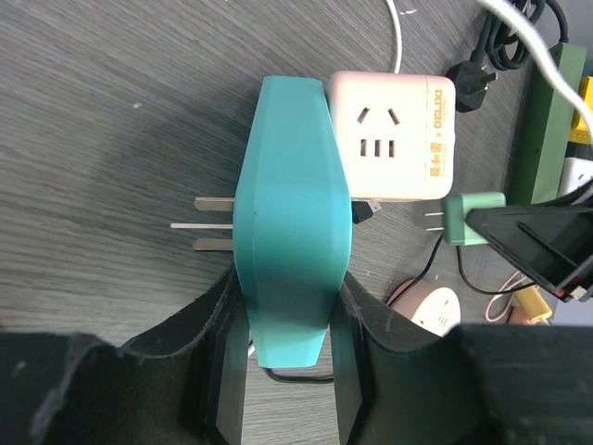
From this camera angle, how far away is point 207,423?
0.231ft

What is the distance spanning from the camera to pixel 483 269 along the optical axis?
441mm

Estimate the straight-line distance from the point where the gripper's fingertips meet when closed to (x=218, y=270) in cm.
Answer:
6.6

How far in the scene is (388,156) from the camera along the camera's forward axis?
0.16 meters

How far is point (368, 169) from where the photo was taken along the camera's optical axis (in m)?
0.16

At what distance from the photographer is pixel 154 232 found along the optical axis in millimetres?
174

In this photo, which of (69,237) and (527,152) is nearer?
(69,237)

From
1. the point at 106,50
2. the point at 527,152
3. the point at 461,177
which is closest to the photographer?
the point at 106,50

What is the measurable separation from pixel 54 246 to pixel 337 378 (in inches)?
4.89

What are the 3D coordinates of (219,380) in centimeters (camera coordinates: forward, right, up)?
(7.9, -1.7, -3.4)

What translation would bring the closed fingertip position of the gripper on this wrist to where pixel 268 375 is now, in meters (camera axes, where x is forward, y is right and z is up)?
(0.087, -0.016, -0.080)

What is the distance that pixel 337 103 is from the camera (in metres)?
0.16

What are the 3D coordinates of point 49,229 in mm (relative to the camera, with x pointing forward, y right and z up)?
(146, -101, -2)

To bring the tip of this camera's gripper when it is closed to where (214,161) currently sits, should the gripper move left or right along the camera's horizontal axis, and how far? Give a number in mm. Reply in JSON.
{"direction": "left", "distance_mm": 40}

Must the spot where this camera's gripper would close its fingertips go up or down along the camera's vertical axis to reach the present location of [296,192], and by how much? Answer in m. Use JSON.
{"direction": "up", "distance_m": 0.027}

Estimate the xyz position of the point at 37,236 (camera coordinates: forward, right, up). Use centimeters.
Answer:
(14.4, -10.4, -0.5)

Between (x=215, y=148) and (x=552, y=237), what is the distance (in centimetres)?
25.0

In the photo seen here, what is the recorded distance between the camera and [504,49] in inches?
14.01

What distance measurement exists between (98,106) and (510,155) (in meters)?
0.45

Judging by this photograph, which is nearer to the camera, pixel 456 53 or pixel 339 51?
pixel 339 51

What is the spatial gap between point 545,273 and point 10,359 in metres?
0.32

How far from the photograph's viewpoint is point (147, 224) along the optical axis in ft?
0.56

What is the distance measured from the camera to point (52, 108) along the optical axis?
140 mm

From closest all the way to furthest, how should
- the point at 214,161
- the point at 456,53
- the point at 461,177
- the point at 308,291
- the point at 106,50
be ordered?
1. the point at 308,291
2. the point at 106,50
3. the point at 214,161
4. the point at 456,53
5. the point at 461,177

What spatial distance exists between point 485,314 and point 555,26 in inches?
15.15

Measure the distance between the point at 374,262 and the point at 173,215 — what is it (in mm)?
171

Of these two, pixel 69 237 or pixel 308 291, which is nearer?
pixel 308 291
